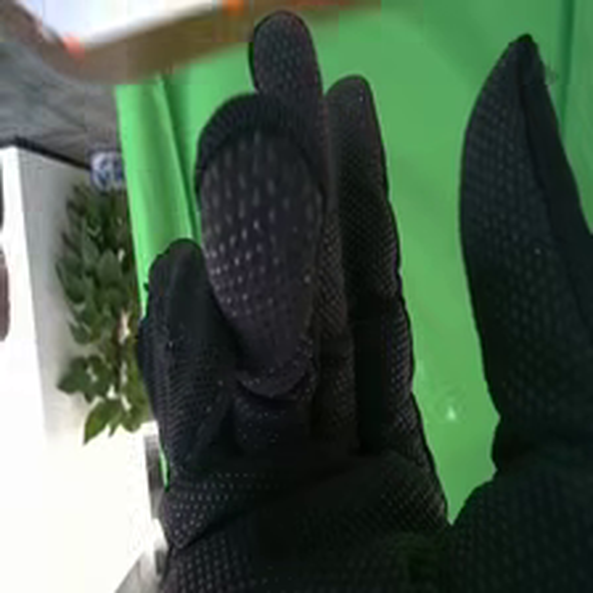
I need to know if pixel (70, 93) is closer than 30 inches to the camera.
No
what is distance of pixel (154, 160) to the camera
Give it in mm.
1210 millimeters
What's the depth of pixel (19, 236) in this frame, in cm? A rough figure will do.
219 centimeters
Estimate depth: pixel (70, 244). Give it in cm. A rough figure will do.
246 centimeters
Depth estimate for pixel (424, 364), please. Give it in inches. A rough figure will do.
42 inches
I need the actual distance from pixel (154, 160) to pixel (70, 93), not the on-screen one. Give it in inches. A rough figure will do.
47 inches
